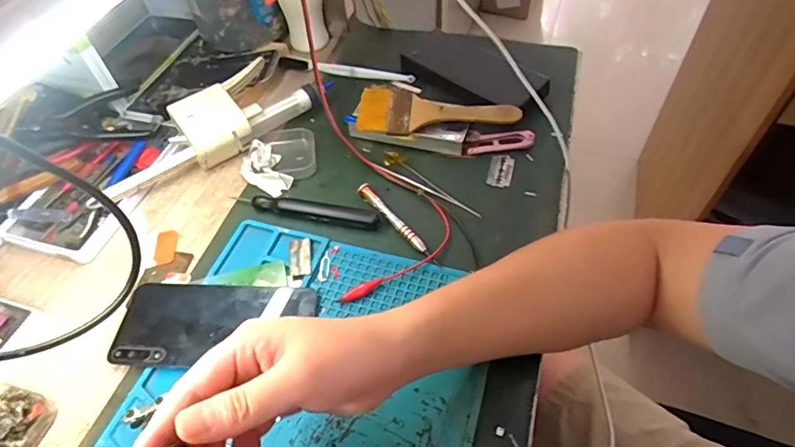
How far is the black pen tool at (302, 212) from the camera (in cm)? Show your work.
Edge pixels: (238, 200), (380, 221)
Real size across the line of sight: about 13.6 cm
Apparent size = sqrt((380 - 238)^2 + (221 - 200)^2) = 144 px
Focal length: about 490 px
Depth = focal length * real size / apparent size = 490 * 13.6 / 144 = 46.3 cm
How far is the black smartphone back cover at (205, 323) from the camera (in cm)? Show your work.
Edge pixels: (127, 308), (316, 315)
Real size across the line of sight: about 15.1 cm
Apparent size = sqrt((316 - 127)^2 + (315 - 308)^2) = 189 px
Depth = focal length * real size / apparent size = 490 * 15.1 / 189 = 39.1 cm
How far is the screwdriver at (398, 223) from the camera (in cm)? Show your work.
Edge pixels: (360, 185), (429, 254)
Real size across the line of sight: about 9.0 cm
Apparent size = sqrt((429 - 360)^2 + (254 - 185)^2) = 98 px
Depth = focal length * real size / apparent size = 490 * 9.0 / 98 = 45.0 cm
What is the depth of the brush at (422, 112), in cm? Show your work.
Edge pixels: (359, 101), (518, 121)
Real size across the line of sight: about 16.5 cm
Apparent size = sqrt((518 - 359)^2 + (121 - 101)^2) = 160 px
Depth = focal length * real size / apparent size = 490 * 16.5 / 160 = 50.5 cm
